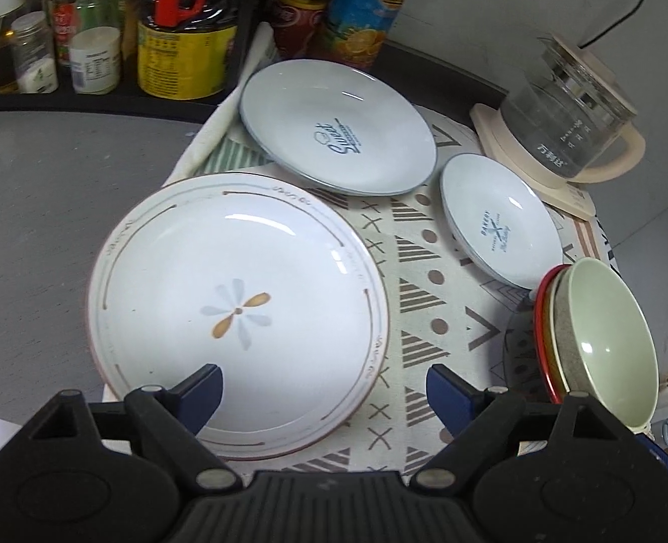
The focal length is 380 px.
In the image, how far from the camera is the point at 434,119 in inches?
17.28

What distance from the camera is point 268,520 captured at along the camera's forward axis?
48 millimetres

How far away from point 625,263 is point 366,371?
1.08 m

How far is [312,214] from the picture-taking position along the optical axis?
279 millimetres

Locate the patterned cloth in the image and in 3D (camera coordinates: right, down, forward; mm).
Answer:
(418, 292), at (70, 17, 307)

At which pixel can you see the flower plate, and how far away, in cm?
[237,315], 24.5 cm

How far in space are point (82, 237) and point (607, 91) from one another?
52.6 centimetres

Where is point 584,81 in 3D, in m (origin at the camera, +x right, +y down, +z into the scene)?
(0.278, -0.212, 0.309)

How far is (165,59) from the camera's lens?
258 millimetres

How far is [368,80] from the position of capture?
1.257ft

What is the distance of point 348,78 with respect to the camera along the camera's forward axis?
0.38 meters

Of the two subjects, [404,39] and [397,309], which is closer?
[397,309]

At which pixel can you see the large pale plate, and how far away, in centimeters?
(338,129), 37.0 centimeters

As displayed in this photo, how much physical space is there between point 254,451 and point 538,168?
1.436ft

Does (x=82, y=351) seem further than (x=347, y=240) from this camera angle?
No

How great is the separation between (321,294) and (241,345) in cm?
6.7

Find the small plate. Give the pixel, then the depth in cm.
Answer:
(501, 224), 38.6 cm

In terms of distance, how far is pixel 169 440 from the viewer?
0.226 feet

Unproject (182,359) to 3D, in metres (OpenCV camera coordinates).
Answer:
(-0.095, 0.055, 0.219)

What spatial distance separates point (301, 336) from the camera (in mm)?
251

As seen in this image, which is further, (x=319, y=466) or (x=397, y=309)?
(x=397, y=309)
